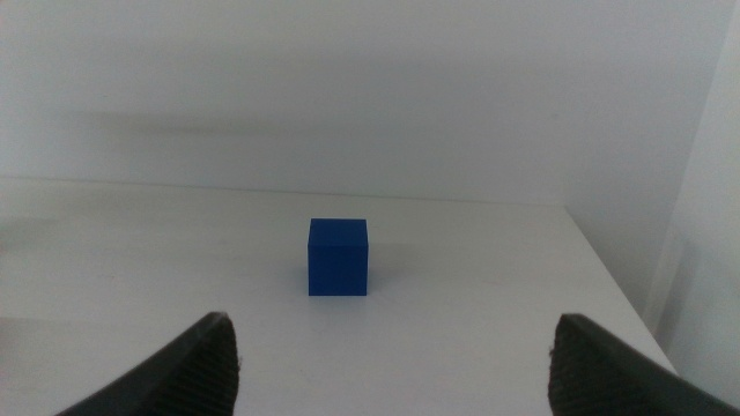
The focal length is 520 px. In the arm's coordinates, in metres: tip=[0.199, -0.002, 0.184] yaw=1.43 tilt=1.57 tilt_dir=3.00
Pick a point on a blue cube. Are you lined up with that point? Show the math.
Blue cube: at (337, 257)
Where the gripper would land if lowered vertically: below the image
Error right in the image: about -0.031 m
Error up in the image: about 0.293 m
Image right, in the arm's axes = (cos(yaw), sin(yaw)) = (cos(1.43), sin(1.43)) = (0.140, 0.990)
Image up, in the arm's axes = (-sin(yaw), cos(yaw)) = (-0.990, 0.140)
Move = error right * image right + error up * image up = -0.031 * (0.140, 0.990) + 0.293 * (-0.990, 0.140) = (-0.294, 0.010) m
New position = tip + move = (0.199, -0.002) + (-0.294, 0.010) = (-0.095, 0.008) m
Distance to move = sqrt((-0.294)^2 + 0.010^2) = 0.294 m
Lined up (within 0.02 m)? 0.294 >= 0.02, so no
